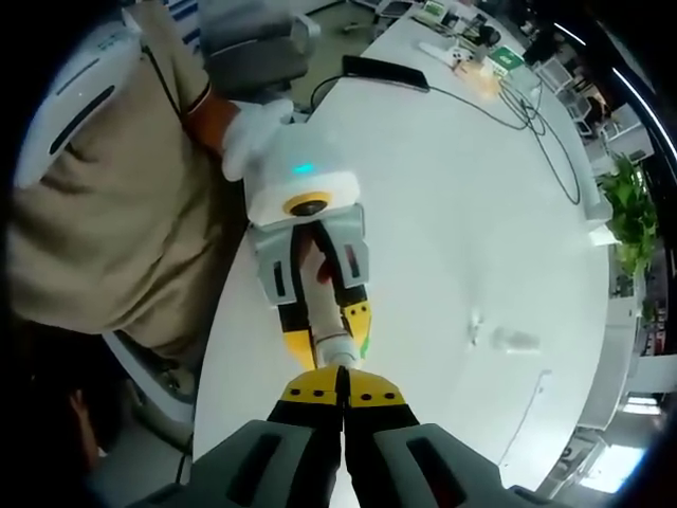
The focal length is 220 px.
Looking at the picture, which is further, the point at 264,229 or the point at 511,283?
the point at 511,283

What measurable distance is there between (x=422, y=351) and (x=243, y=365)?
7.96 inches

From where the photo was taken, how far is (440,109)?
314 mm

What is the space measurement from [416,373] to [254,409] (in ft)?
0.629

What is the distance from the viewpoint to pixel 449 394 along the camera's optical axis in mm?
243

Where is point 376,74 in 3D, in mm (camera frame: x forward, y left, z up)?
(287, -50, 324)

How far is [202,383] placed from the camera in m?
0.185

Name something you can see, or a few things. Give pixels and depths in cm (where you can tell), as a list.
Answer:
- chair (254, 42)
- table (455, 212): 28.0 cm
- bottle (315, 302): 22.7 cm
- plant (629, 212)

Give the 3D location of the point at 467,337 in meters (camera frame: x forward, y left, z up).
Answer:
(0.258, -0.159, -0.099)

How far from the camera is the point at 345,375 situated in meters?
0.097

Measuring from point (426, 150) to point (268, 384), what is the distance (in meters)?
0.364

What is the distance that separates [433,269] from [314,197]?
19.5cm

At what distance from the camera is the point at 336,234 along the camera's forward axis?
17.4cm

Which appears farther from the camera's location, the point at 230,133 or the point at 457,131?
the point at 457,131

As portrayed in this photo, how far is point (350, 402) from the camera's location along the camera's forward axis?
0.247 ft

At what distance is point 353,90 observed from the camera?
0.281m

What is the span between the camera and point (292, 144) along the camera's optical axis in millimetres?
100

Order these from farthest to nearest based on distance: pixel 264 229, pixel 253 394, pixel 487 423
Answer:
pixel 487 423 > pixel 253 394 > pixel 264 229
